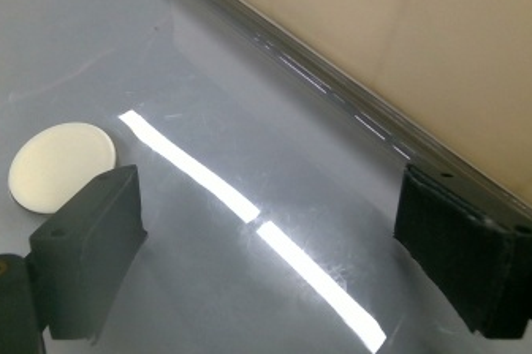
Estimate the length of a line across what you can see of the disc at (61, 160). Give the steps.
Actual size: about 3.5 cm
Edge pixels: (13, 197), (101, 131)
Size in pixels = sqrt((101 - 13)^2 + (197 - 131)^2) = 110 px
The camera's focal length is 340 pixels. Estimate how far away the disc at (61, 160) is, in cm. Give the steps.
Depth = focal length * actual size / size in pixels = 340 * 3.5 / 110 = 10.8 cm
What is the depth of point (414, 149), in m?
0.119
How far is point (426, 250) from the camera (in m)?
0.080
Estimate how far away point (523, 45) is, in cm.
8.0
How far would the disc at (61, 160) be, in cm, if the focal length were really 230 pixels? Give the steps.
Depth = focal length * actual size / size in pixels = 230 * 3.5 / 110 = 7.3 cm
